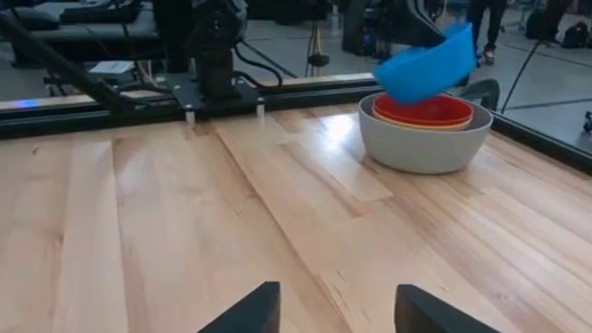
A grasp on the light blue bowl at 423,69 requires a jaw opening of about 0.052 m.
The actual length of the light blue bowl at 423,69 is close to 0.104 m.
